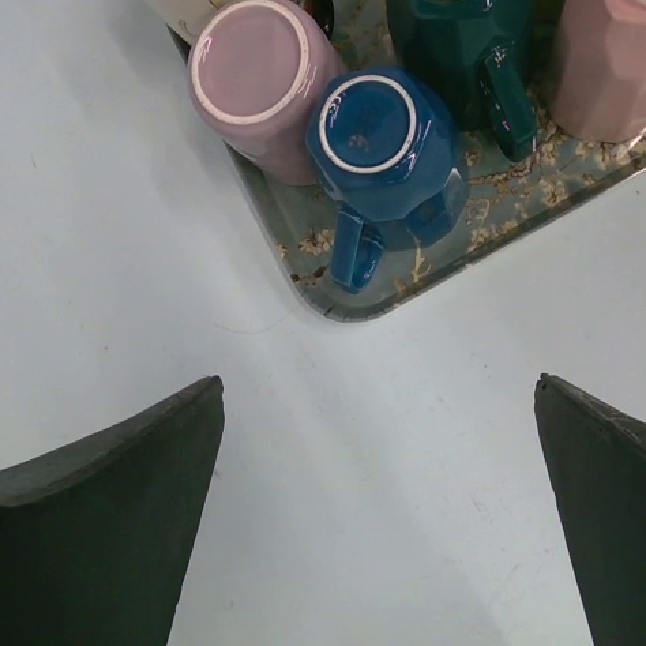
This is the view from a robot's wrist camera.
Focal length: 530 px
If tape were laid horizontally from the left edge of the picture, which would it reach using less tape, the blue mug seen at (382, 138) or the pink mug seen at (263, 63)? The pink mug.
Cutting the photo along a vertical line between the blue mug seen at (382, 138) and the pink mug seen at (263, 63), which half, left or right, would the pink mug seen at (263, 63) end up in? Left.
